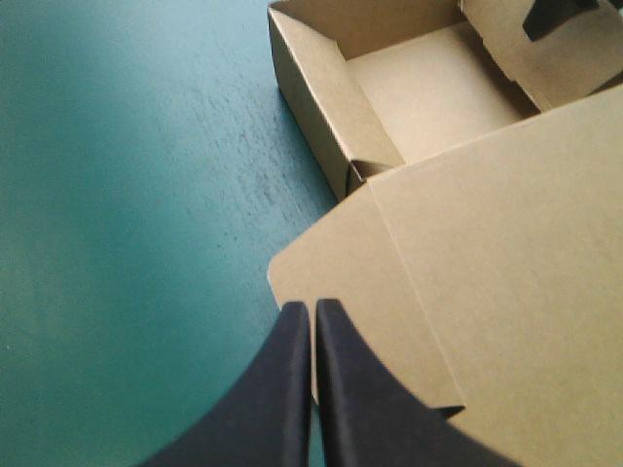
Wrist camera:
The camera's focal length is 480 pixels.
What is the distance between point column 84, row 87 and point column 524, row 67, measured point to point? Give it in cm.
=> 47 cm
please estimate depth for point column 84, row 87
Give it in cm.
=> Roughly 54 cm from the viewpoint.
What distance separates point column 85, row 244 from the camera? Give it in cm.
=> Roughly 45 cm.
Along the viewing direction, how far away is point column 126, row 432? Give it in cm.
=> Close to 38 cm.
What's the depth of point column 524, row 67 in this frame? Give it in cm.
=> Roughly 48 cm.
